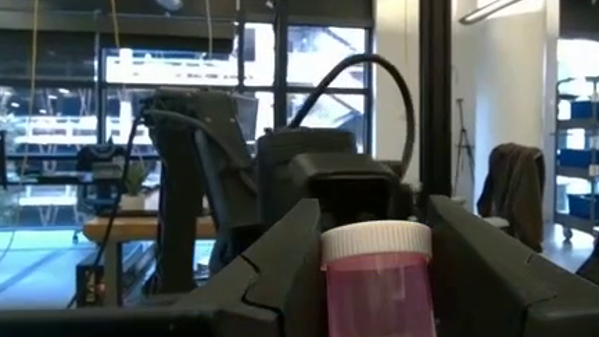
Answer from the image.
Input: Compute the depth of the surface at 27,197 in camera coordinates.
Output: 4.17 m
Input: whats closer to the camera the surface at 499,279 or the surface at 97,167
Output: the surface at 499,279
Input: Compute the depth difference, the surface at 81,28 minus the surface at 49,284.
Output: 0.89 m
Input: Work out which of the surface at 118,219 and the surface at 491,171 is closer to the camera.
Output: the surface at 118,219
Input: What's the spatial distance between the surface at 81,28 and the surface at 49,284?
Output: 2.32 m
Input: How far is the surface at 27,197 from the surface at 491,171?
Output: 3.91 m
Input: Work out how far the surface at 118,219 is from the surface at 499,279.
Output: 2.00 m
